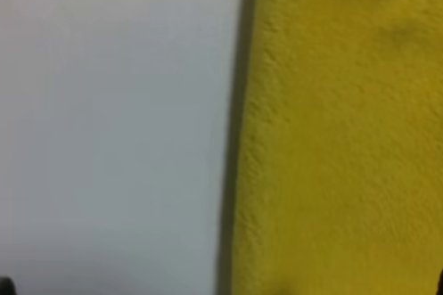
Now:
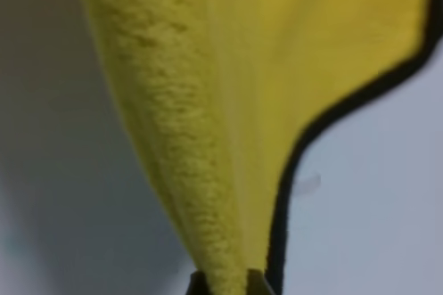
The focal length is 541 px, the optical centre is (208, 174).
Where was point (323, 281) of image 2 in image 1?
out of view
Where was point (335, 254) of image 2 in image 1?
out of view
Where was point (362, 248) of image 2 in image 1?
out of view
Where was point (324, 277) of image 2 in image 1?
out of view
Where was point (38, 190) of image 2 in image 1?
out of view
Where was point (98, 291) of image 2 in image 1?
out of view
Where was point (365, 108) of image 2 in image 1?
out of view
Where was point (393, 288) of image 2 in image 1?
out of view
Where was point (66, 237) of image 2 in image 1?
out of view
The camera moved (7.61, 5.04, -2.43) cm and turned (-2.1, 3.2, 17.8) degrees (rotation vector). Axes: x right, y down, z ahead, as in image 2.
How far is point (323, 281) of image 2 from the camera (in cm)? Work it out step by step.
In image 1: out of view, so can't triangulate
Estimated depth ~ 29.6 cm
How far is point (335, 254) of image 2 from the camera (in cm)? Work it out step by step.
In image 1: out of view, so can't triangulate
Estimated depth ~ 29.7 cm
